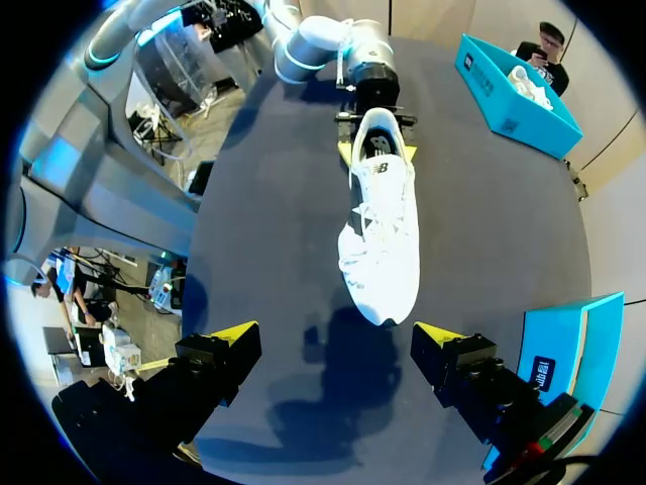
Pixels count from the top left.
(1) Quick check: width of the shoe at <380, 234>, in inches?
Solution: about 3.3 inches
